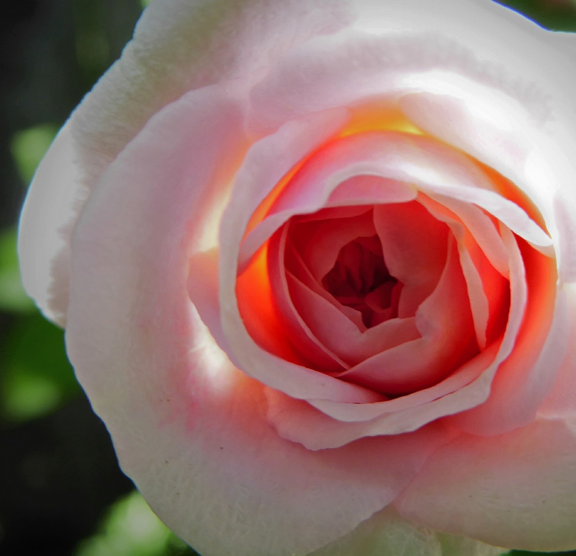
Prompt: Distance of the folded petal at pixel x=191, y=371 from the lens in m? Round it. Leave out the unit.
Response: 0.13

Prompt: What distance separates the pale pink petal at pixel x=391, y=166 from the camera in m? Round it. Leave out the unit.
Response: 0.12

Prompt: What distance separates point x=97, y=339 from the camera in m? Round it. Leave out the unit.
Response: 0.12

Prompt: i need the depth for point x=287, y=428
Measure in m. Round it. Leave out the unit.
Response: 0.13

